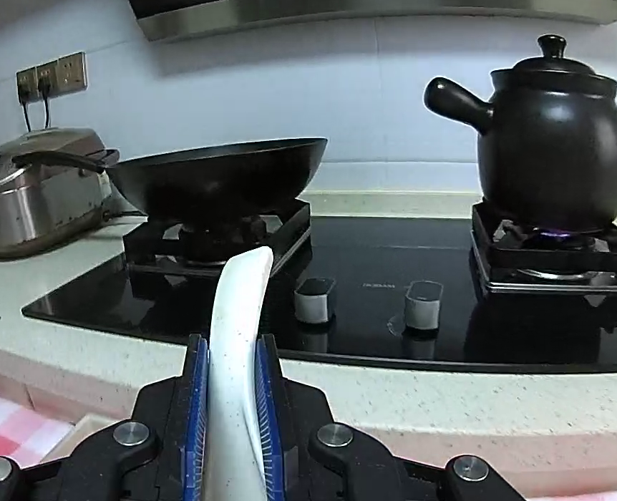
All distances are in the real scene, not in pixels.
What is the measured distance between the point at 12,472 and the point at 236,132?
86.2cm

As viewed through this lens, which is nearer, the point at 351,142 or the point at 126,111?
the point at 351,142

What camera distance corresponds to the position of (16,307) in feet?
1.550

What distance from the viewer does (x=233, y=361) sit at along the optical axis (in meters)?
0.115

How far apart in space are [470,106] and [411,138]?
1.107 ft

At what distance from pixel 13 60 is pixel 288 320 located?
1095 mm

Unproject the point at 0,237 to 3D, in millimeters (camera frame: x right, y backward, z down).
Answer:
(-539, -642, -22)

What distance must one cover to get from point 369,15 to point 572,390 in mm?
683

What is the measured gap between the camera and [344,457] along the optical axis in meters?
0.076

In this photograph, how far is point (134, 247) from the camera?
22.23 inches

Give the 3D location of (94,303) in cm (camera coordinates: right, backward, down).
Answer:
(-25.0, -47.6, 6.4)

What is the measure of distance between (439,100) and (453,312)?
23.2 centimetres

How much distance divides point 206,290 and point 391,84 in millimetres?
525

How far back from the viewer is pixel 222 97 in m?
0.850

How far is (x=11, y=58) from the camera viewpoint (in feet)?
3.059

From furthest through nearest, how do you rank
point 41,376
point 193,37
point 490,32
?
point 193,37
point 490,32
point 41,376

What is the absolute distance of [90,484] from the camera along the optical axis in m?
0.060

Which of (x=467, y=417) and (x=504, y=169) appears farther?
(x=504, y=169)

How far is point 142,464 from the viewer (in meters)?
0.071

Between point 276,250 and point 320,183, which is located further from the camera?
point 320,183

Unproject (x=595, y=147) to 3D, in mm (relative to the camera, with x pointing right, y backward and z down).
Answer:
(316, -394, -105)

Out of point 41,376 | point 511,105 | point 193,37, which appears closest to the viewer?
point 41,376

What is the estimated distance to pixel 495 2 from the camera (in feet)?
1.980
